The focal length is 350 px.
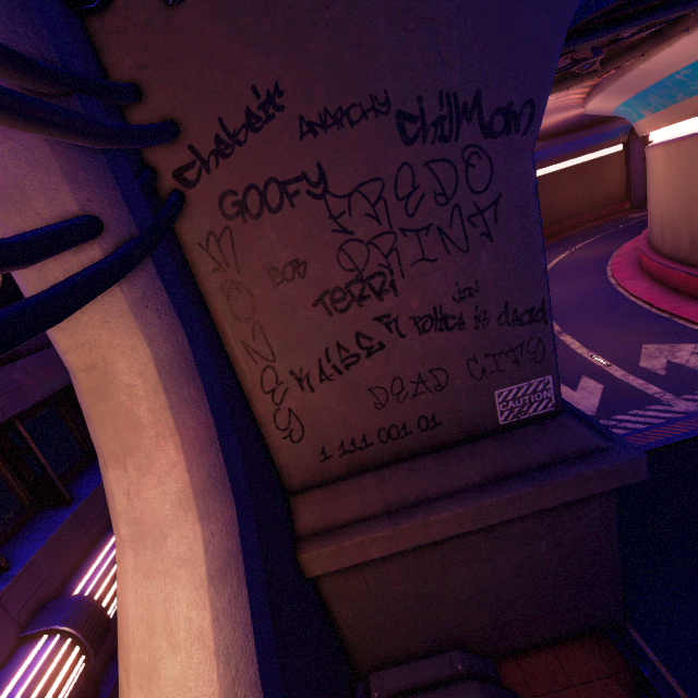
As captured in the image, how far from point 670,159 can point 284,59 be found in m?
24.4

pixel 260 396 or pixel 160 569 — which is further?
pixel 260 396

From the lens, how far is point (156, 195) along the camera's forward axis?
13.5ft

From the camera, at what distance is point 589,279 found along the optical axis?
84.1 ft

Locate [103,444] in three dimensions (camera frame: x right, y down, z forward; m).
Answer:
(-2.18, 0.84, 3.09)

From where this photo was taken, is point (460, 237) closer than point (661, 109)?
Yes

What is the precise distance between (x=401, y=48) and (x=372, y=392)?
166 inches

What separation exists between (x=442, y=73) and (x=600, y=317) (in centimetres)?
1985

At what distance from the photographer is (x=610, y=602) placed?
247 inches

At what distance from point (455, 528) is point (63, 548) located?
18.6ft

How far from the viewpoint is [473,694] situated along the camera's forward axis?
5.06m

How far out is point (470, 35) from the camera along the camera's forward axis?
12.9 ft

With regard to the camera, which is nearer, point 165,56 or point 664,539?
point 165,56

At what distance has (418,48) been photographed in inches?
155

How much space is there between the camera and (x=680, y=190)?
18266 mm

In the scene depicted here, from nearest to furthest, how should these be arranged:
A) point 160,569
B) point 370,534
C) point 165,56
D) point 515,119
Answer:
point 160,569, point 165,56, point 515,119, point 370,534

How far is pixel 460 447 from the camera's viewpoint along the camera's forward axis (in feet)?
18.1

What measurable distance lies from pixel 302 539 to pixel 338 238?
175 inches

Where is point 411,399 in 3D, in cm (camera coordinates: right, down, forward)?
(95, 76, 526)

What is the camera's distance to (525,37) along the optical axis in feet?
13.1

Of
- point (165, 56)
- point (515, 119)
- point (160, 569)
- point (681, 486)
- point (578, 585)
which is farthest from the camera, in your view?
point (681, 486)

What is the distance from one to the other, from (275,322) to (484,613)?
6.20 metres

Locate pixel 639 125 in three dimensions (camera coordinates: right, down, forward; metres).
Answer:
(17.48, -13.41, 20.98)
